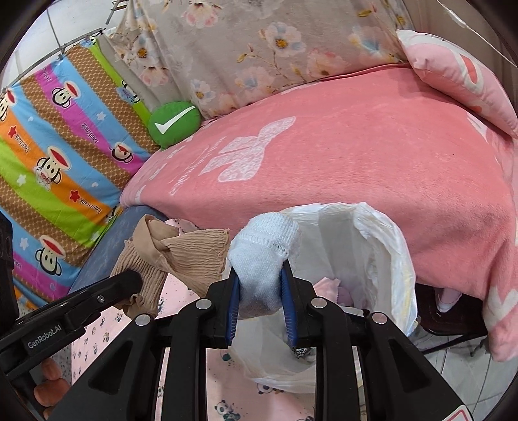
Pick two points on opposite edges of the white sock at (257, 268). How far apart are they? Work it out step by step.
Real size ≈ 7.1 cm
Edges: (243, 319), (273, 212)
Apparent size = √((273 - 243)² + (319 - 212)²) = 111 px
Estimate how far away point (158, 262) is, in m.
0.130
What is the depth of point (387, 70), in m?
0.471
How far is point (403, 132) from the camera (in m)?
0.259
